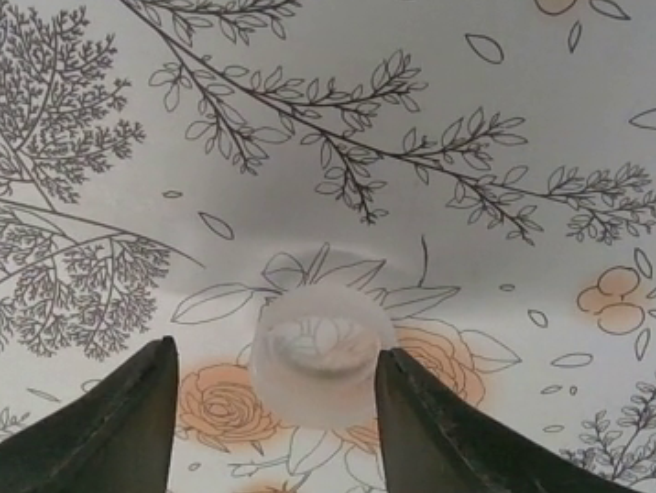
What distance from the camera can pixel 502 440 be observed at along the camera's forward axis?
94 millimetres

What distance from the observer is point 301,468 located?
0.187m

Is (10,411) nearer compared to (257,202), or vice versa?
(257,202)

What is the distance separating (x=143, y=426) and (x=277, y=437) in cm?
7.6

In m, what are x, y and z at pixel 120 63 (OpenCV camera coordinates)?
(-0.039, -0.034, 0.134)

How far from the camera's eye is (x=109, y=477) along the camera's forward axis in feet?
0.291

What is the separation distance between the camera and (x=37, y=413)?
18.1cm

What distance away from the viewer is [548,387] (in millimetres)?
170

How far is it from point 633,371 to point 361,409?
2.45 inches

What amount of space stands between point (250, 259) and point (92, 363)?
0.167 ft

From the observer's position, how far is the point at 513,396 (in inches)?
6.76

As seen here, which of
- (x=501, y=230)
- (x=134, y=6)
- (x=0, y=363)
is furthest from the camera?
(x=0, y=363)

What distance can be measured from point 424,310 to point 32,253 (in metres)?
0.088

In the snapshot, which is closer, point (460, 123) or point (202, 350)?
point (460, 123)

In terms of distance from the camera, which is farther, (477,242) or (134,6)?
(477,242)

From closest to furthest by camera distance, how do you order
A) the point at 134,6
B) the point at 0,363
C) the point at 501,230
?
1. the point at 134,6
2. the point at 501,230
3. the point at 0,363

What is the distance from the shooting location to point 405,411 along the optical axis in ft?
0.362

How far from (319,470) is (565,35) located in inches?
4.72

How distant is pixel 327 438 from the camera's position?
181mm

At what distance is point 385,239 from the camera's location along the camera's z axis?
0.151 meters

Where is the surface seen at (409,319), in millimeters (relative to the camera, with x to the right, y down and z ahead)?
(18, 16, 161)

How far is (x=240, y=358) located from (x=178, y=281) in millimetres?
25

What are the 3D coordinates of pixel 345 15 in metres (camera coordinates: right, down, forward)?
(0.003, -0.041, 0.128)
